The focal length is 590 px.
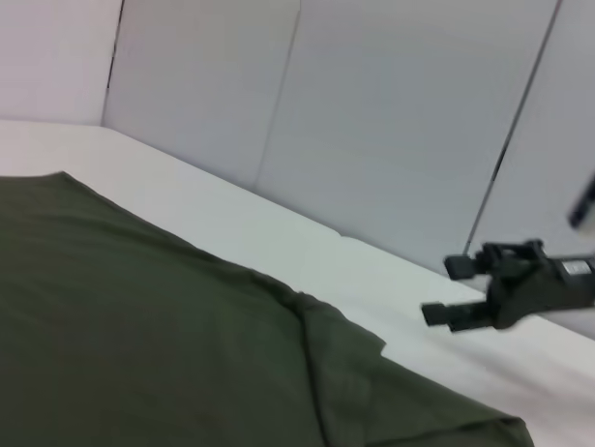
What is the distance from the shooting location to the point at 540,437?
1.642 ft

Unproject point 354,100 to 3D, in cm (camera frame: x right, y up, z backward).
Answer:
(8.8, 19.2, -91.9)

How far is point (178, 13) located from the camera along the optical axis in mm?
1050

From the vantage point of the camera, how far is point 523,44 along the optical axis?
797 millimetres

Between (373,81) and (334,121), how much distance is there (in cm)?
8.8

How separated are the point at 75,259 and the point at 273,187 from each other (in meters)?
0.477

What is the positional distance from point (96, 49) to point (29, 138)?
9.71 inches

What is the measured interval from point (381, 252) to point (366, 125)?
19.8 centimetres

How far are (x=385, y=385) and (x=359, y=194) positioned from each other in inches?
18.50

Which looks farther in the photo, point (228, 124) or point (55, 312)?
point (228, 124)

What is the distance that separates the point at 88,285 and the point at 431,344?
1.141 feet

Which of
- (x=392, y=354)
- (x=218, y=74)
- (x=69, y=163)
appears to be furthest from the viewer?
(x=218, y=74)

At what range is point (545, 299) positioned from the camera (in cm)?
51.9

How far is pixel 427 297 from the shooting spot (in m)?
0.761

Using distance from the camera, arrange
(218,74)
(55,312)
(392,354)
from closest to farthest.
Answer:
(55,312)
(392,354)
(218,74)

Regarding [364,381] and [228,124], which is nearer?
[364,381]

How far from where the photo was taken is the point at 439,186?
2.857 ft

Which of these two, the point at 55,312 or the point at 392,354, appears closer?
the point at 55,312

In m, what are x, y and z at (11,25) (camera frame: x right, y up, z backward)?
(-0.453, 0.314, -0.943)

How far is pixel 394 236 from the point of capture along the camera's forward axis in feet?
3.000

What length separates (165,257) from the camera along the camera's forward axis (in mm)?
648

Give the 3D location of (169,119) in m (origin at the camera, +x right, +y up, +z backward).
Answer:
(-0.236, 0.193, -1.096)

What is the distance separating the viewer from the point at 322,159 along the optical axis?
958 mm
